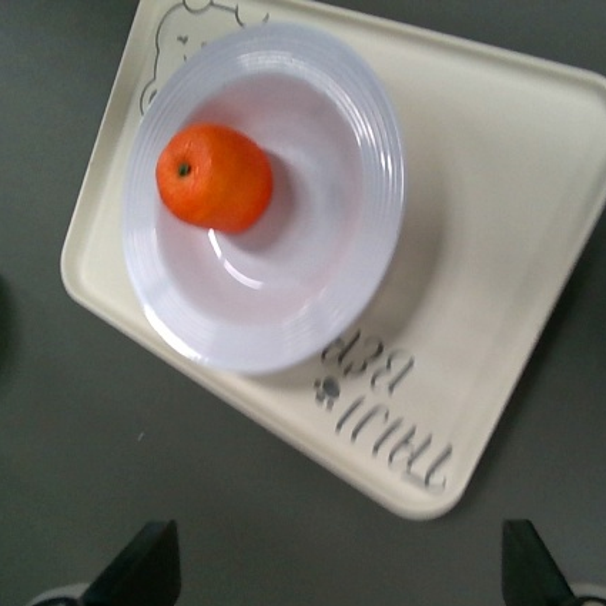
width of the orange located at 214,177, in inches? 2.8 inches
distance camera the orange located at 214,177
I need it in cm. 33.0 centimetres
